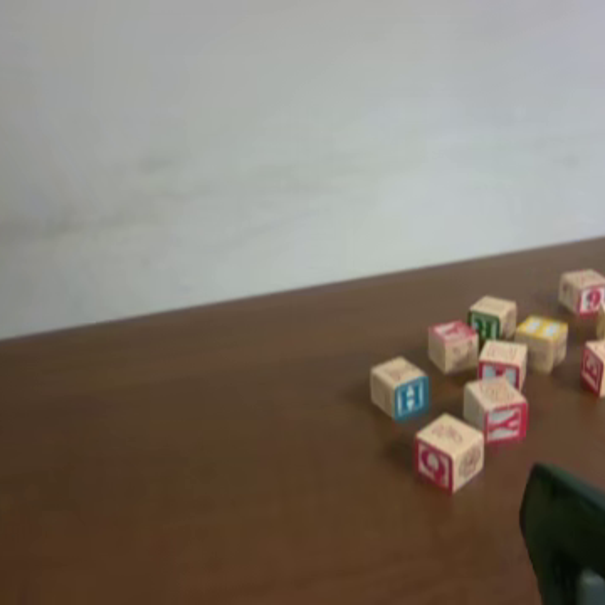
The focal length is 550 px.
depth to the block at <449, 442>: 337 mm
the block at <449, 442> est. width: 46 mm
